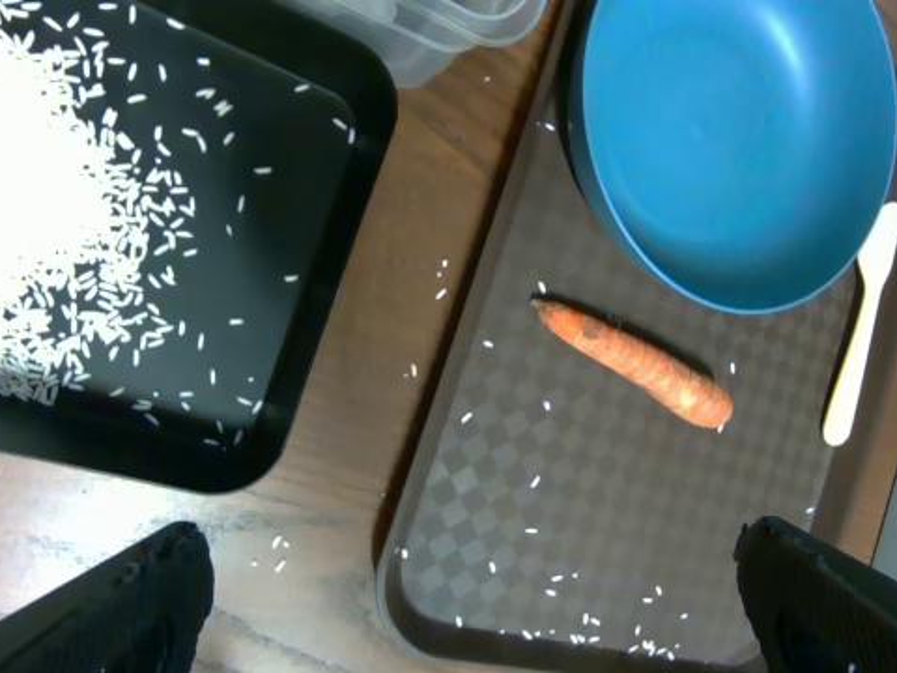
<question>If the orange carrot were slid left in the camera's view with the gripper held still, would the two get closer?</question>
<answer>yes</answer>
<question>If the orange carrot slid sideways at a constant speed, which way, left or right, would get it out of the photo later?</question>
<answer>left</answer>
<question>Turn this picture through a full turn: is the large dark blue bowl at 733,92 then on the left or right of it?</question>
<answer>right</answer>
